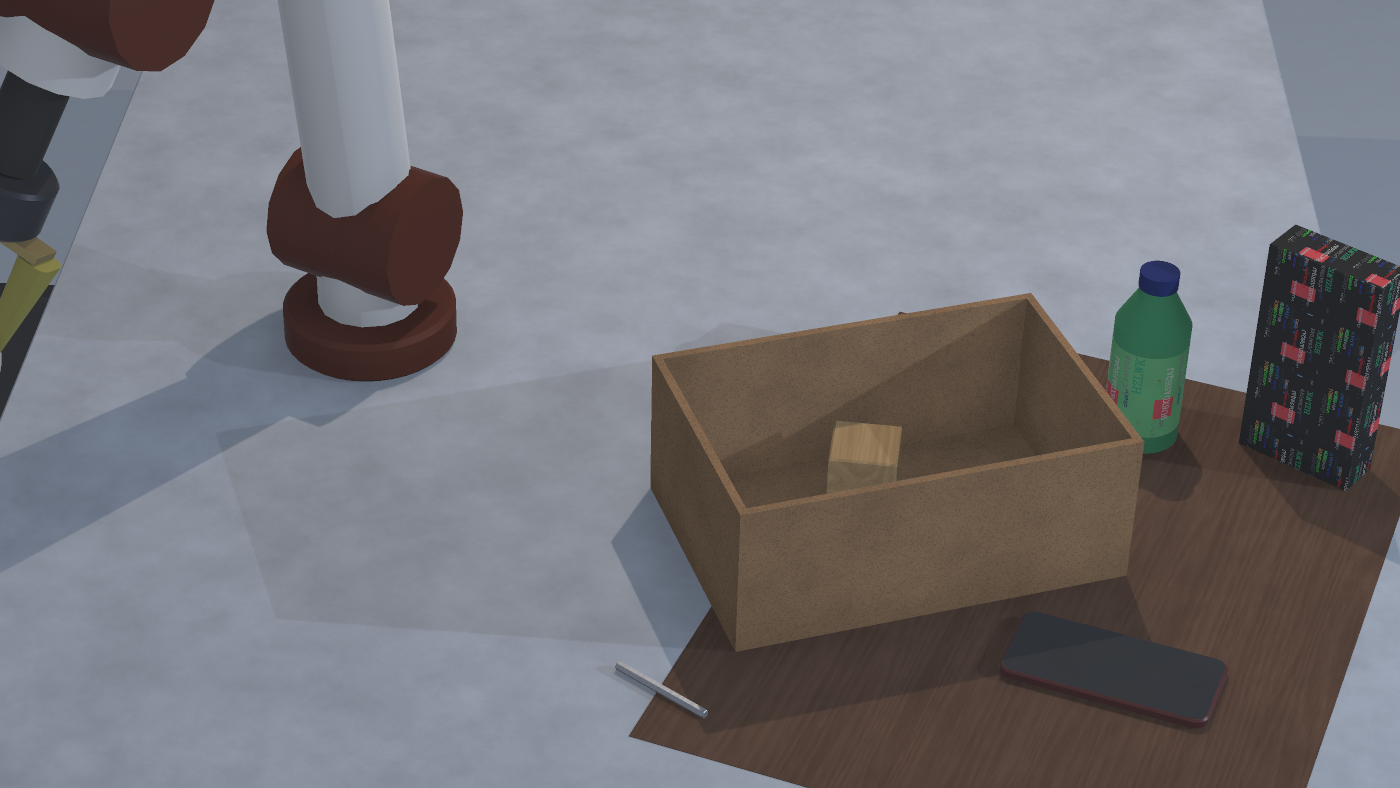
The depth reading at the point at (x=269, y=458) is 2.23 metres.
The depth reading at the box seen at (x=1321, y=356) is 2.18 metres.
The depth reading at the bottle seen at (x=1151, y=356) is 2.21 metres.
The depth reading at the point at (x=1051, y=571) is 2.11 metres.
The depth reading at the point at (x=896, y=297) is 2.43 metres.
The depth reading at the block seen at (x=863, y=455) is 2.16 metres.
